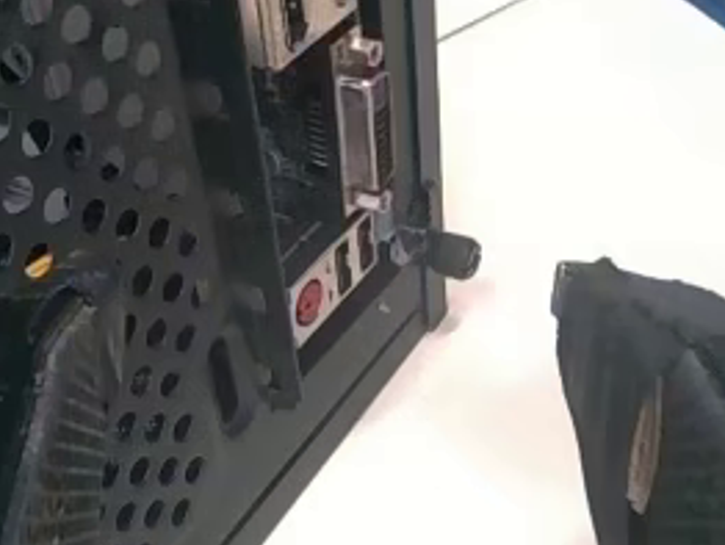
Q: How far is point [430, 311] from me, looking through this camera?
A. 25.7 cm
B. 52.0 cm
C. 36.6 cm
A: A
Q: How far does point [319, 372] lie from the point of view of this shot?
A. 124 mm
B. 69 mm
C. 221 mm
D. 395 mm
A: C
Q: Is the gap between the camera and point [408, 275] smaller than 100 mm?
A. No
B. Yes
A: A
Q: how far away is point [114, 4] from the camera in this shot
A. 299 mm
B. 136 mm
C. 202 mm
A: B
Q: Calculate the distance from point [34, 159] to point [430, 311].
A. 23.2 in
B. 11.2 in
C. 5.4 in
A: C
